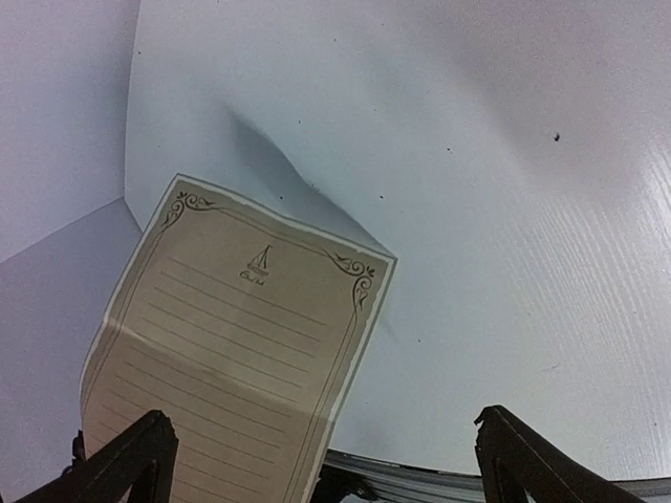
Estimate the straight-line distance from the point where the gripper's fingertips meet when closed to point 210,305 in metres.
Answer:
0.138

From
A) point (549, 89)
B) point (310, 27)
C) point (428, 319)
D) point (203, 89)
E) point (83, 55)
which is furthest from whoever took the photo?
point (83, 55)

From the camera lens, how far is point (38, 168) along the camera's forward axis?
489mm

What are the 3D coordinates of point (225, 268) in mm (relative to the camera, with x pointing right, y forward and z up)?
(-64, 219, -10)

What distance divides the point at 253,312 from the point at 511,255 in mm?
160

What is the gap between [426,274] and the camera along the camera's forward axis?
254mm

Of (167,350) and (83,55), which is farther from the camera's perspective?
(83,55)

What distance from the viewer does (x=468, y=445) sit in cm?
31.7

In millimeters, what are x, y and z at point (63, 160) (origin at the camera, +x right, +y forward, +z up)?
(-490, 529, 169)

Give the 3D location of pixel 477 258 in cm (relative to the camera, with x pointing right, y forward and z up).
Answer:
(9.5, 21.7, -0.4)

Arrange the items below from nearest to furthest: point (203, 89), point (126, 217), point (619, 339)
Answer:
point (619, 339)
point (203, 89)
point (126, 217)

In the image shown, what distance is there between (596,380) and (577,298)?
2.74 inches

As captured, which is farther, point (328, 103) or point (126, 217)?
point (126, 217)

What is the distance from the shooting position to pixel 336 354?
217mm

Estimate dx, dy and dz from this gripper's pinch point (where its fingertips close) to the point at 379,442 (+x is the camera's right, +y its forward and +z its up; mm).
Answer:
(71, 359, -213)

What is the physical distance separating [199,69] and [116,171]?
498mm

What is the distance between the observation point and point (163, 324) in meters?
0.201

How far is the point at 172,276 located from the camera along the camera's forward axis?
0.693 feet

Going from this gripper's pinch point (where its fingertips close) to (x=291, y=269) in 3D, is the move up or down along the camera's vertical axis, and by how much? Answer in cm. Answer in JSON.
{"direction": "up", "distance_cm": 4.1}

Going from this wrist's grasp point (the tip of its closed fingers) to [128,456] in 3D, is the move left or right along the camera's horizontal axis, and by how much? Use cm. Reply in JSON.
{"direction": "left", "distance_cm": 4.8}

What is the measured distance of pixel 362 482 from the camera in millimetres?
553

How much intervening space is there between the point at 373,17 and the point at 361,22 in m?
0.010

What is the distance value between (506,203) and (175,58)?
371 millimetres

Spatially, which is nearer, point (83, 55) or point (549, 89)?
point (549, 89)

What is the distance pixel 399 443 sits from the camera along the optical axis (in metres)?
0.412

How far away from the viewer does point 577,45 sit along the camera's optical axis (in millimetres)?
118

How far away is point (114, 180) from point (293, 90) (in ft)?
2.139
